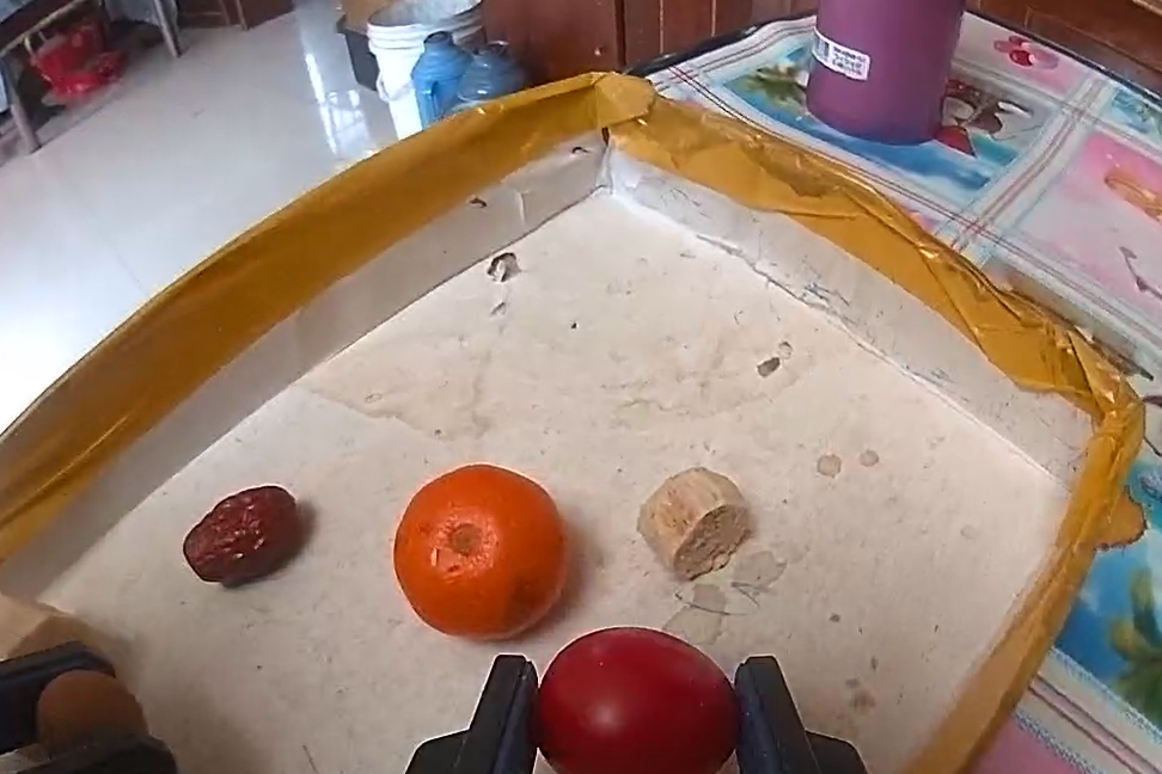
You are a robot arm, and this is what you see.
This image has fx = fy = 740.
> What's the actual width across the small orange seen at <483, 538>?
About 3.4cm.
> Which lies at a shorter distance from the camera: the smooth red oval tomato-like fruit seen at <635, 722> or the small orange seen at <483, 538>?
The smooth red oval tomato-like fruit.
